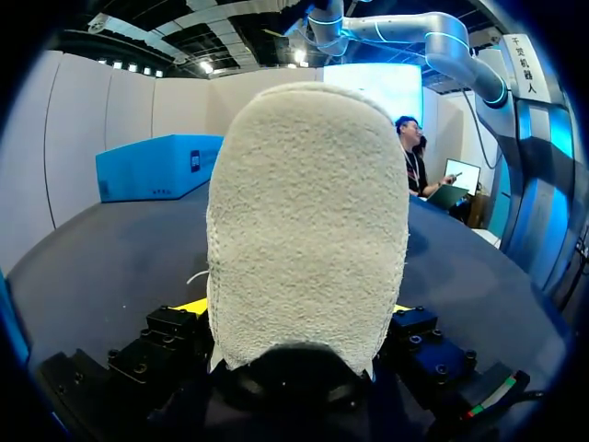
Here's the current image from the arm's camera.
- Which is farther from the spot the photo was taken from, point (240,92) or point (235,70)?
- It's point (235,70).
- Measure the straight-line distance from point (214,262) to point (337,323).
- roughly 42 millimeters
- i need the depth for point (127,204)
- I'd estimate 333 millimeters.
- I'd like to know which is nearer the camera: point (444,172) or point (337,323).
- Going with point (337,323).
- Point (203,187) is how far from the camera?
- It's roughly 464 millimeters from the lens.
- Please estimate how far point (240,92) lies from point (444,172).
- I get 2904 millimeters.
